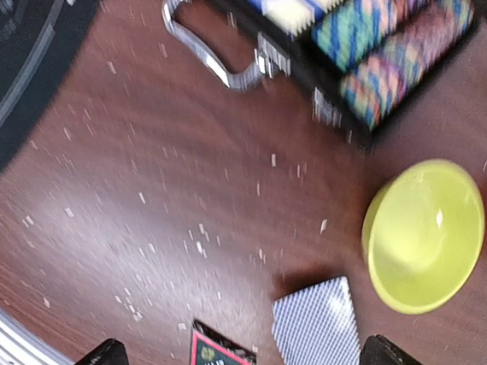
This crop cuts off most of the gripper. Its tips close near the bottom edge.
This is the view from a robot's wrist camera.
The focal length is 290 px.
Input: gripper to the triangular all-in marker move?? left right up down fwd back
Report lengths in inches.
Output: 0.9 inches left, 5.3 inches down, 3.7 inches forward
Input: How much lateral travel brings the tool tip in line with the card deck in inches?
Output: 2.4 inches right
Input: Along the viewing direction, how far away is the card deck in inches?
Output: about 8.5 inches
